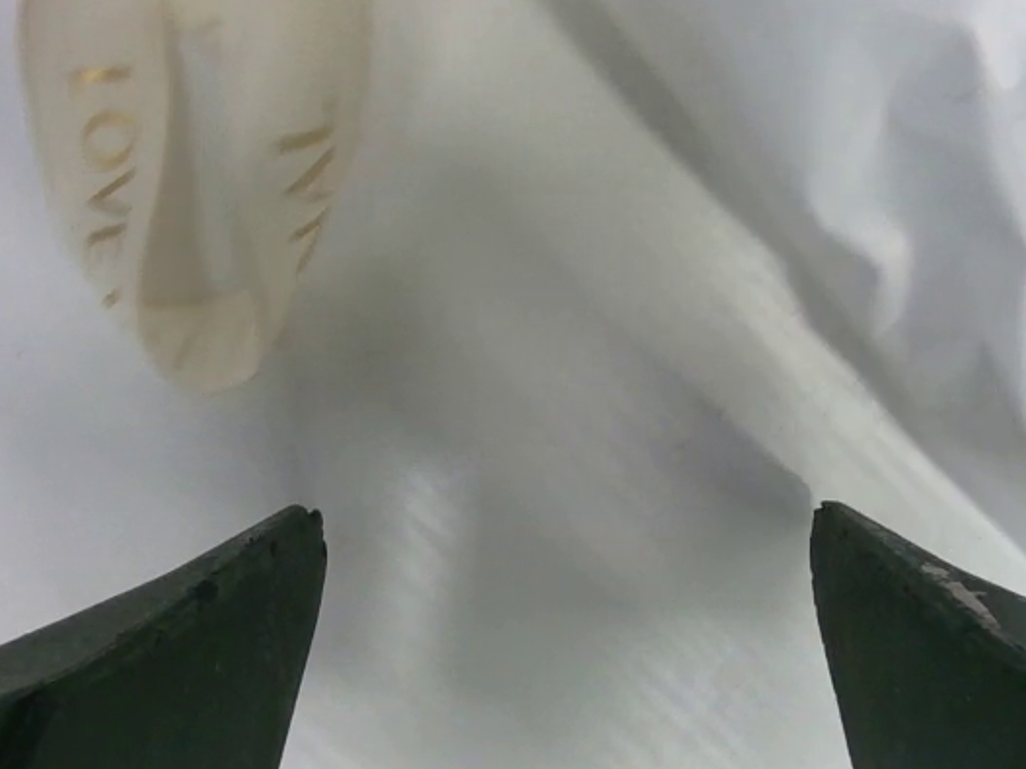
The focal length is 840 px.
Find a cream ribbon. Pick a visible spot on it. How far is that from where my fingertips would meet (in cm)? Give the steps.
Where the fingertips would meet: pixel (562, 520), depth ≈ 14.9 cm
Cream ribbon: pixel (197, 43), depth ≈ 13.5 cm
Forward = object depth − fingertip depth = 13.5 − 14.9 = -1.4 cm
Right of the fingertips ≈ -5.9 cm
Down from the fingertips ≈ -7.8 cm
Straight-line distance = √(forward² + right² + down²) = √((-1.4)² + (-5.9)² + (-7.8)²) = 9.9 cm
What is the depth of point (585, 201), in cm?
13.9
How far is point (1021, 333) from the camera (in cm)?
14.3
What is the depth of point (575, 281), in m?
0.142
